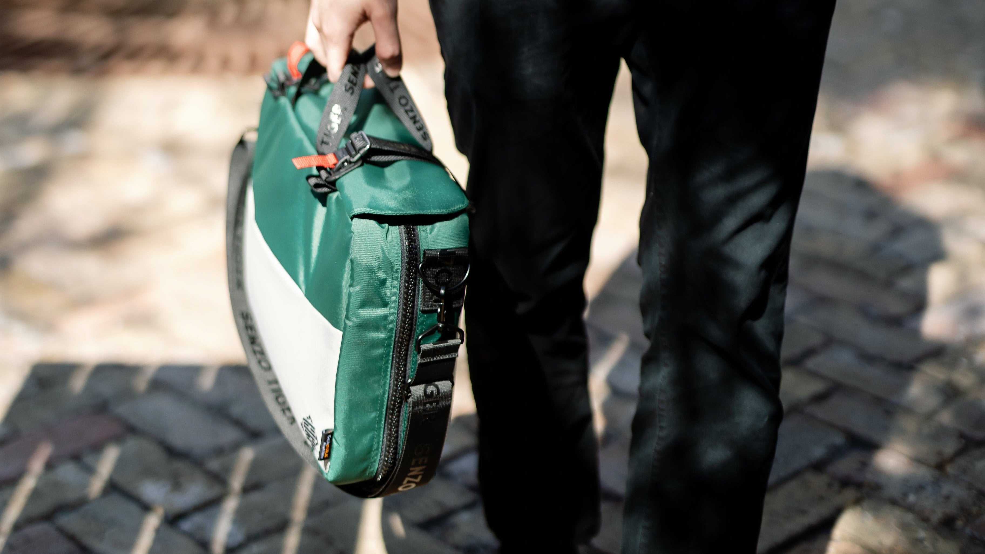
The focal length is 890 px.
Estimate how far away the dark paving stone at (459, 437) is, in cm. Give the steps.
Edges: (475, 414), (442, 460)
Real size ≈ 13.6 cm
Size in pixels = sqrt((475 - 442)^2 + (460 - 414)^2) = 57 px
Depth = focal length * real size / size in pixels = 890 * 13.6 / 57 = 212.4 cm
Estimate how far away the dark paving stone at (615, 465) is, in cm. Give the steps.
Edges: (619, 440), (616, 496)
Real size ≈ 13.1 cm
Size in pixels = sqrt((619 - 616)^2 + (496 - 440)^2) = 56 px
Depth = focal length * real size / size in pixels = 890 * 13.1 / 56 = 208.2 cm
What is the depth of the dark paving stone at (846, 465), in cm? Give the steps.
Edges: (827, 467), (869, 467)
Real size ≈ 9.5 cm
Size in pixels = 869 - 827 = 42 px
Depth = focal length * real size / size in pixels = 890 * 9.5 / 42 = 201.3 cm
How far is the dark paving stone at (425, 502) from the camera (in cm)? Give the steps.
Edges: (384, 502), (477, 496)
Real size ≈ 20.1 cm
Size in pixels = sqrt((477 - 384)^2 + (502 - 496)^2) = 93 px
Depth = focal length * real size / size in pixels = 890 * 20.1 / 93 = 192.4 cm
